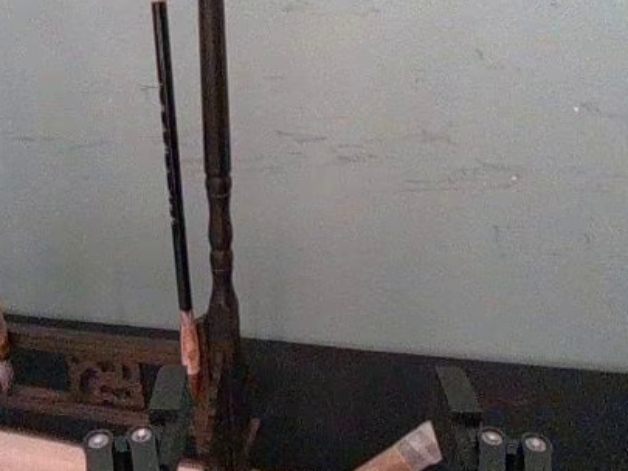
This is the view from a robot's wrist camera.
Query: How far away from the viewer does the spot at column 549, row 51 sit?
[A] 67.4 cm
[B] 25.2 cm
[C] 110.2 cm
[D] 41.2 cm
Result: [D] 41.2 cm
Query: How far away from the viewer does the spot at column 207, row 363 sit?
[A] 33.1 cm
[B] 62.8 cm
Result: [A] 33.1 cm
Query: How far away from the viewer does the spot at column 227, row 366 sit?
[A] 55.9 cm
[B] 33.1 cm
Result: [B] 33.1 cm
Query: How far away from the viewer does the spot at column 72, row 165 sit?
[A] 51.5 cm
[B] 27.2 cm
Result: [A] 51.5 cm
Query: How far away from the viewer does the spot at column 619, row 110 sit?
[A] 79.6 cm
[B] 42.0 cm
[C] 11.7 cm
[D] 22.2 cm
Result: [B] 42.0 cm
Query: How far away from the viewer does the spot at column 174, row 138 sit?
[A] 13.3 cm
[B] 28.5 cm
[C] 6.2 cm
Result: [B] 28.5 cm
